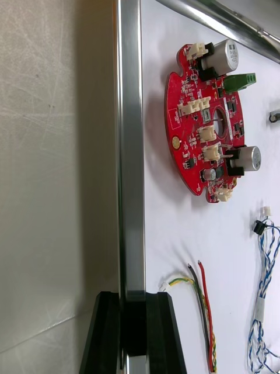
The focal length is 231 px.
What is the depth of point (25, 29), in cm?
8.9
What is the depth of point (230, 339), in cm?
19.4
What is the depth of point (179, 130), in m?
0.14
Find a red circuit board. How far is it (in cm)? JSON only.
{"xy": [201, 116], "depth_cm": 14.7}
